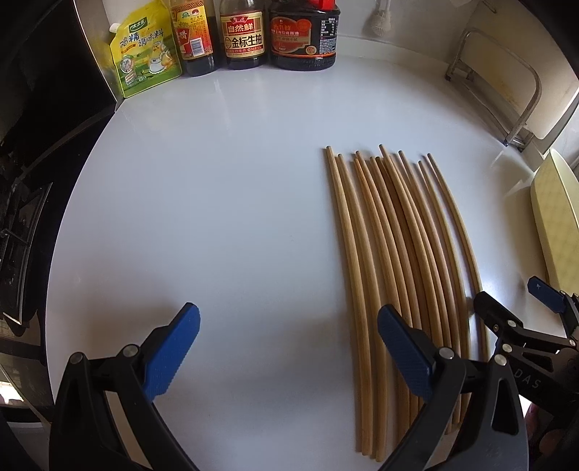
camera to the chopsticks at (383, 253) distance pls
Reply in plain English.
The chopsticks at (383, 253) lie at roughly 13.9 centimeters from the camera.
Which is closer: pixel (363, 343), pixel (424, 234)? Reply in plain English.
Of pixel (424, 234) and pixel (363, 343), the one nearer the lens is pixel (363, 343).
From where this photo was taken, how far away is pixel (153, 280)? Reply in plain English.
The image puts pixel (153, 280) at a depth of 13.7 centimeters.
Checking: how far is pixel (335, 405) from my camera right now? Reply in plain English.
The z-distance from the camera to pixel (335, 405) is 10.6 centimeters.
